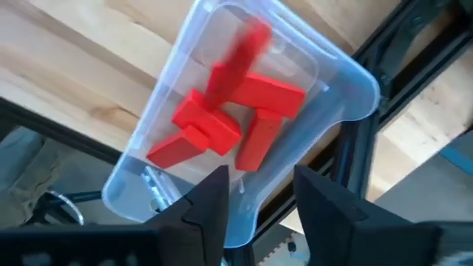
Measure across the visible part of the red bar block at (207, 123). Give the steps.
Actual size ~ 6.2 cm
Opposite edges: (180, 102), (234, 145)
Apparent size = sqrt((234 - 180)**2 + (145 - 102)**2) = 69 px
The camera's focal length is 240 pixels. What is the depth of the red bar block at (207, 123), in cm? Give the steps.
Distance = focal length * actual size / apparent size = 240 * 6.2 / 69 = 21.6 cm
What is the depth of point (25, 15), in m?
0.190
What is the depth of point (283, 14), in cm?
15.3
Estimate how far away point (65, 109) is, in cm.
23.3
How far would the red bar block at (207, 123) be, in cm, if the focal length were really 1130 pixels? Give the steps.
Distance = focal length * actual size / apparent size = 1130 * 6.2 / 69 = 101.5 cm
